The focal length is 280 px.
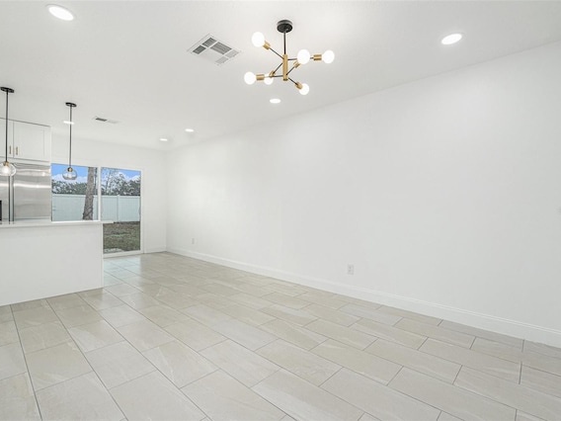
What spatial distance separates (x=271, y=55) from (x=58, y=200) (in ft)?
19.3

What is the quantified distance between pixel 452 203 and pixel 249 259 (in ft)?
11.5

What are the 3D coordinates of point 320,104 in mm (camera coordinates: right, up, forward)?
(592, 1580, 4124)

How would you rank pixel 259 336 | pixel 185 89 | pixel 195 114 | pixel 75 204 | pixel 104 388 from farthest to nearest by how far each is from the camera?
pixel 75 204 → pixel 195 114 → pixel 185 89 → pixel 259 336 → pixel 104 388

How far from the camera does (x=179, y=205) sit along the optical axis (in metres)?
7.24

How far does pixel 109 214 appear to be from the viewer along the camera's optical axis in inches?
265

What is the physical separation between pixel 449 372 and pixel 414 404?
22.5 inches

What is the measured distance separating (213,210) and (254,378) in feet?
14.9

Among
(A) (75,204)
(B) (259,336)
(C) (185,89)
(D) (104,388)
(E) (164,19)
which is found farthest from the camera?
(A) (75,204)

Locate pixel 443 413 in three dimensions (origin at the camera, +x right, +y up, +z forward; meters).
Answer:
(1.01, -1.25, 1.72)

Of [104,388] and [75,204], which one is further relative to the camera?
[75,204]

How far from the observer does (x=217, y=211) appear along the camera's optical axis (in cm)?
609

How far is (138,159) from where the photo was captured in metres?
7.13

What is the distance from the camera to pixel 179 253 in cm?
718

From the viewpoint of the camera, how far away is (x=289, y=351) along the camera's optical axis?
243 centimetres

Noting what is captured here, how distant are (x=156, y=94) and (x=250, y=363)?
3506mm

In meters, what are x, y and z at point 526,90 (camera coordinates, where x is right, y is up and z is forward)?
(2.38, 1.16, 2.70)

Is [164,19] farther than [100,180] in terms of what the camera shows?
No

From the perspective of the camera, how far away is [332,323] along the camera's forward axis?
9.85ft

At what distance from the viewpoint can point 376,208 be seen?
12.0 feet

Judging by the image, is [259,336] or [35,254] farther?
[35,254]

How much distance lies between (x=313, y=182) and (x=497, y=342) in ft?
9.30

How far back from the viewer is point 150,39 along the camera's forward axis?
8.28 feet
